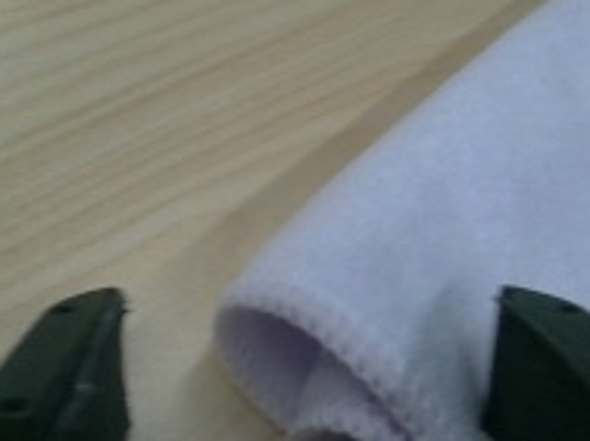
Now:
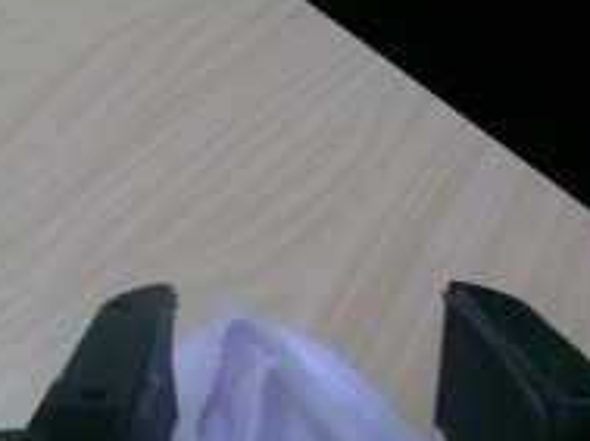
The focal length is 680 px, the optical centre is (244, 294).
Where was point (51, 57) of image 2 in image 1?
out of view
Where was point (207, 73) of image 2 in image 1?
out of view
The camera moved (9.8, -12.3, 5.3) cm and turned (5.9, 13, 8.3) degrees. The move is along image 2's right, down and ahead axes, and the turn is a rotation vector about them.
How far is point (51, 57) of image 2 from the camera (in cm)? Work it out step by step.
Same point in image 1: out of view, so can't triangulate
Depth by eye ≈ 27.3 cm
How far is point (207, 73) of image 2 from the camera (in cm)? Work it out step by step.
Same point in image 1: out of view, so can't triangulate
Depth by eye ≈ 30.7 cm
